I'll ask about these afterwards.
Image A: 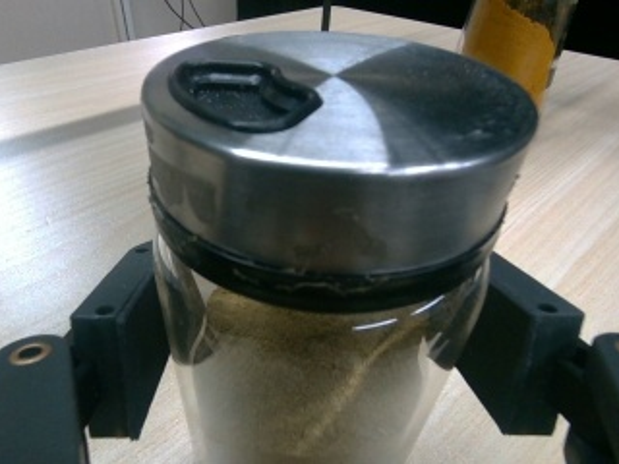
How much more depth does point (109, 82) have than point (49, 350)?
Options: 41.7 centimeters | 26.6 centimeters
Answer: 41.7 centimeters
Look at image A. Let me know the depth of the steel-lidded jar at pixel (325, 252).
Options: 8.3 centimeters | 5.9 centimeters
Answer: 5.9 centimeters
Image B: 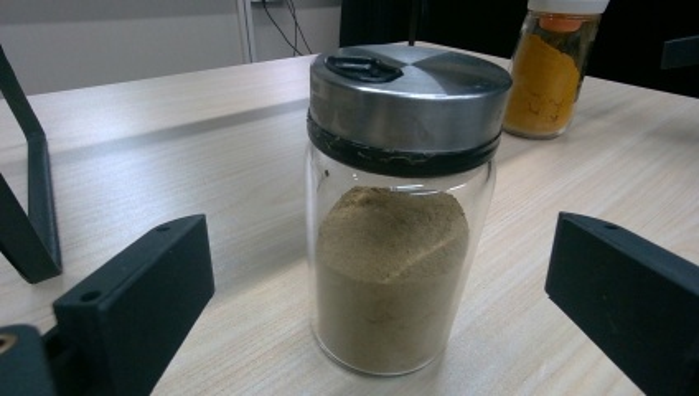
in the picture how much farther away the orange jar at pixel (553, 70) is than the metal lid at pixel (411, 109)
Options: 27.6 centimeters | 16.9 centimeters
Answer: 27.6 centimeters
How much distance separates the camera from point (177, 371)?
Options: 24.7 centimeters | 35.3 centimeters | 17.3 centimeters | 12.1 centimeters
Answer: 17.3 centimeters
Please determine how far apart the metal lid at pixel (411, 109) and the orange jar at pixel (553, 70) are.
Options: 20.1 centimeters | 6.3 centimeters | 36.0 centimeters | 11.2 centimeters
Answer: 36.0 centimeters
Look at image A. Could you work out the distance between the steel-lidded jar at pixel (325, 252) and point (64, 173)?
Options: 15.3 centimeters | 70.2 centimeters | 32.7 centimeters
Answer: 32.7 centimeters
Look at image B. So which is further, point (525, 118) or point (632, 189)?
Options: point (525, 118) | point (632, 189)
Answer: point (525, 118)
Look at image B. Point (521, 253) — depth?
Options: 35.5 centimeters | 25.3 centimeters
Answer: 25.3 centimeters
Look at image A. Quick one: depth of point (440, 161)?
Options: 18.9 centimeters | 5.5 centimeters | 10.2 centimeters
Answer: 5.5 centimeters
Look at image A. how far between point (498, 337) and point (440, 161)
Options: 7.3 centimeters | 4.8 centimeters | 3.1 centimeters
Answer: 4.8 centimeters
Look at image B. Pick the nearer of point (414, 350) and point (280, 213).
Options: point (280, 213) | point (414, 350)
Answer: point (414, 350)
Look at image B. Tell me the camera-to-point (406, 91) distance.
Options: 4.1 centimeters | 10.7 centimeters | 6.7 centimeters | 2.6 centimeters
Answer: 10.7 centimeters
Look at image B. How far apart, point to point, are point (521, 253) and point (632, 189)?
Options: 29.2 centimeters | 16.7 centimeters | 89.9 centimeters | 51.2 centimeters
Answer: 16.7 centimeters
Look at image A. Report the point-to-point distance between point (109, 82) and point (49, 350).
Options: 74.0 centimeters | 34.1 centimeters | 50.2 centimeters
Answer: 50.2 centimeters
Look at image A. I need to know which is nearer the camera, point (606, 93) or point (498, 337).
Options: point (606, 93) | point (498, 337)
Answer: point (498, 337)
